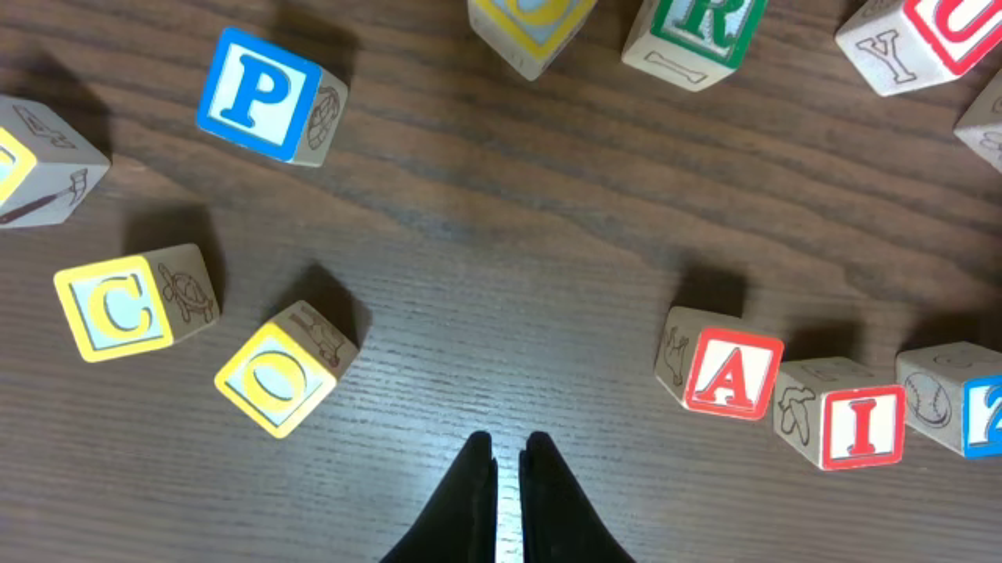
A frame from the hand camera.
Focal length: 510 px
(1) For the pale block at column 54, row 166 to be deleted by the crop, which half of the frame should be trimmed off, right or left?
Solution: left
(2) To tow the pale block at column 54, row 166 farther from the yellow-framed block at column 262, row 401, which way should the robot drag it, left or right?
Solution: left
(3) Would a hand coming straight in from the left edge of the frame pass the yellow block at column 105, row 290's horizontal position before reaching the yellow-framed block at column 262, row 401's?
Solution: yes
(4) For the longest reach from an image edge to the yellow block at column 105, row 290, should the arm enter from the right or left edge?
Solution: right
